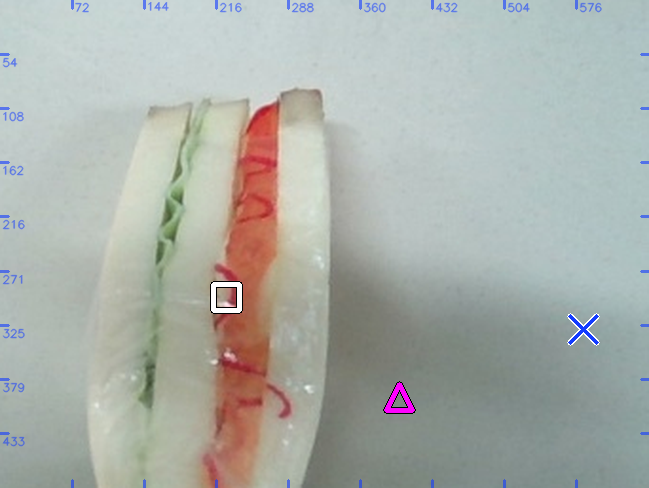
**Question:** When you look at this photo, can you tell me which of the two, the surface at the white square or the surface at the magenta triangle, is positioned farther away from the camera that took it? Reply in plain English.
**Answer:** the surface at the magenta triangle

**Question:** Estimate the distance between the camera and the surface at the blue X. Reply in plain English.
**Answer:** Approximately 235mm.

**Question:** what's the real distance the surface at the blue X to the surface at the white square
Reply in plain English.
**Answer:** About 136mm, straight-line.

